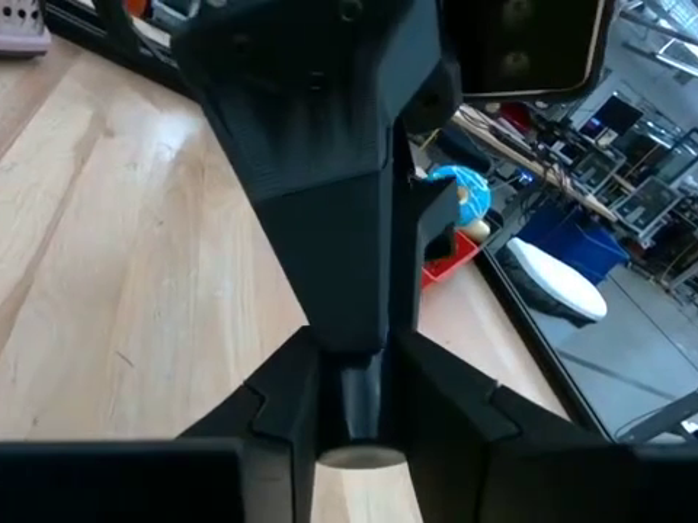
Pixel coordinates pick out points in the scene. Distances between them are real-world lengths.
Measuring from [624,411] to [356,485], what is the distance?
3.041m

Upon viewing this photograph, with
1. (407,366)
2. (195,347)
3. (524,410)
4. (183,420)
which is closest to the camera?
(524,410)

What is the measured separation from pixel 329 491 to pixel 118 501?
0.825 ft

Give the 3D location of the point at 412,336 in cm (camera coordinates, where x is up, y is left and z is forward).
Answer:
(-1.6, -1.3, 10.0)

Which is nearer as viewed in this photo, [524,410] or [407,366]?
[524,410]

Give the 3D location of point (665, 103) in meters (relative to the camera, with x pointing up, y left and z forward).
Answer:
(1.469, -2.931, 4.610)

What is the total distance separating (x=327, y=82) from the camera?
0.101 metres

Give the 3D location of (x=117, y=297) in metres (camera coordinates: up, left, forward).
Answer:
(-0.022, 0.140, 0.271)

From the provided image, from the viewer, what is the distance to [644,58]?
456.0 cm

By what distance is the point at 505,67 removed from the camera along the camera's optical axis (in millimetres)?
163

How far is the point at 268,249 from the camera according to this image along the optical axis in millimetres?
403

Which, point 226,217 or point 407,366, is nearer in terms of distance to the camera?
point 407,366

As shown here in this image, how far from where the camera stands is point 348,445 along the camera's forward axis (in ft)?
0.288

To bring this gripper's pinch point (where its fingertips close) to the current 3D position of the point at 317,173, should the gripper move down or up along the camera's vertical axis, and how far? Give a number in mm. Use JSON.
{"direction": "up", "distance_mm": 37}

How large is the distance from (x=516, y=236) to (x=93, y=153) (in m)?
3.158

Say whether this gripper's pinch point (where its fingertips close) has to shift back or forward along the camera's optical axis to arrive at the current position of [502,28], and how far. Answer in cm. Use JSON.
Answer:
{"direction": "forward", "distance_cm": 4.2}

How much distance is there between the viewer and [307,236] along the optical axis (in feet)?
0.320

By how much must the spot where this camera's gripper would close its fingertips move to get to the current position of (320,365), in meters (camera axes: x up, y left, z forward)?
(-0.001, 0.007, -0.020)

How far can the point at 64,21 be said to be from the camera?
1.506ft

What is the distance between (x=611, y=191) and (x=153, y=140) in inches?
206.10

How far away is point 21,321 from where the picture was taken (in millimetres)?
224

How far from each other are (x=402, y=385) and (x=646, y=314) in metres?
5.276

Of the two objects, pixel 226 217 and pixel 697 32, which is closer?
pixel 226 217

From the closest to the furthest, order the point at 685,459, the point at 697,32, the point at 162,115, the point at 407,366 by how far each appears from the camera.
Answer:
the point at 685,459 → the point at 407,366 → the point at 162,115 → the point at 697,32

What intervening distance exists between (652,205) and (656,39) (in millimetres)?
1510

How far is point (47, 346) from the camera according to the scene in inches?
8.78

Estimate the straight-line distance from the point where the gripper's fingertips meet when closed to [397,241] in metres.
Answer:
0.047
